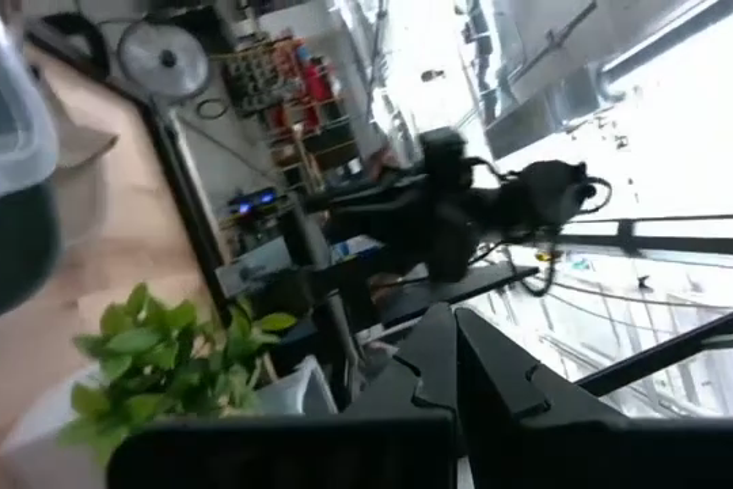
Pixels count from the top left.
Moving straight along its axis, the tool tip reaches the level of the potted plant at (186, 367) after 6.0 in.
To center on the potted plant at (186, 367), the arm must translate left.
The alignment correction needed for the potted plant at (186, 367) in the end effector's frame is 6.6 in to the left and 4.8 in down.
